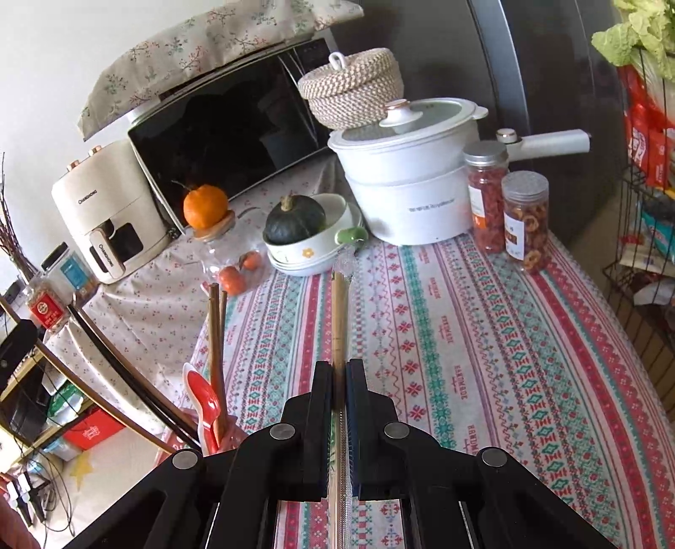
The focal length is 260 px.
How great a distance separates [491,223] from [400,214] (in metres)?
0.127

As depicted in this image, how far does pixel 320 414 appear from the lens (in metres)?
0.089

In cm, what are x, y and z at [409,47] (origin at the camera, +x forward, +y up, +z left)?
(56.1, 54.9, -16.3)

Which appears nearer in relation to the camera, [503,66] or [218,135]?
[503,66]

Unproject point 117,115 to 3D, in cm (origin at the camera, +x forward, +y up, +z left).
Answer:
(38.3, 29.4, 38.6)

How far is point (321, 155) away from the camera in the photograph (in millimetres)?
684

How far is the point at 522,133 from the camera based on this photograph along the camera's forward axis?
472 mm

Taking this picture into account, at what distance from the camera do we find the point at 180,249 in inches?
25.27

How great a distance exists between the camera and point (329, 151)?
2.263ft

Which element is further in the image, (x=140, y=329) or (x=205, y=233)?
(x=140, y=329)

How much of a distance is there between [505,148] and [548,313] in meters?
0.201

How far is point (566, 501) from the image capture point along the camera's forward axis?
0.508ft

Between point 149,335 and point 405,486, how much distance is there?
0.787 meters

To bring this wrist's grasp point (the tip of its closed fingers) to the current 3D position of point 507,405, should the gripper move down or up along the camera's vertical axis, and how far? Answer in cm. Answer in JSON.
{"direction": "down", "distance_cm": 7.8}

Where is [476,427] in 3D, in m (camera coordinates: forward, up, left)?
(0.247, -0.132, -0.126)

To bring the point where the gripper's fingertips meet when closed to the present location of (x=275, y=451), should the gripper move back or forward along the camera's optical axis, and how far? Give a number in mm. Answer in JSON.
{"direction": "back", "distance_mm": 58}

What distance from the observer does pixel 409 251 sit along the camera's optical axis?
0.472 meters

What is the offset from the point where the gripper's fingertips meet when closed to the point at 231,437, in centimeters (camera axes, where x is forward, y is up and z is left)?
(9.1, -8.7, 8.8)

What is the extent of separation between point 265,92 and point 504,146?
1.535 ft

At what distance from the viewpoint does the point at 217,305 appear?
0.638 ft

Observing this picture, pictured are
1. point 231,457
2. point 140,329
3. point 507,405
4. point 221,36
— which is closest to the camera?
point 231,457

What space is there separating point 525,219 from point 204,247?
495mm

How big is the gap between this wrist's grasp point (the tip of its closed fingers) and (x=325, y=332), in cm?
28.3

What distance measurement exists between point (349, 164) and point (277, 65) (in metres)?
0.316

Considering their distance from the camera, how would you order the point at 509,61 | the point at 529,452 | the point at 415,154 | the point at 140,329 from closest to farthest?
the point at 529,452, the point at 415,154, the point at 509,61, the point at 140,329

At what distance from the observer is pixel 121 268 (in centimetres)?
54.5

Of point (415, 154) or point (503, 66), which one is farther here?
point (503, 66)
